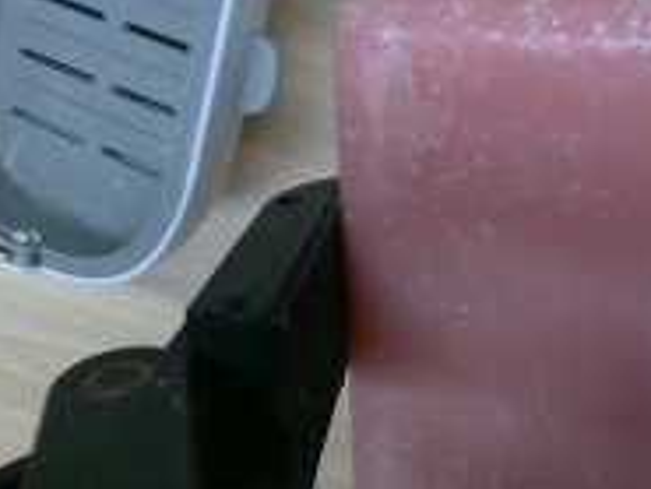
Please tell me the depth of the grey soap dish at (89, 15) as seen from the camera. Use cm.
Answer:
20.7cm.
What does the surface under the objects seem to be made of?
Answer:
It seems to be made of pale wood.
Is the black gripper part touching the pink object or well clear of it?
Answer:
It appears to be right up against the pink object's side.
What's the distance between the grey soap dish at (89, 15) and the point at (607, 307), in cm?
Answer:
Roughly 16.9cm.
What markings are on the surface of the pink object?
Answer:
Whitish specks and scuffs
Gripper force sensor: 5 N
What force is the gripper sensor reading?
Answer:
5 N
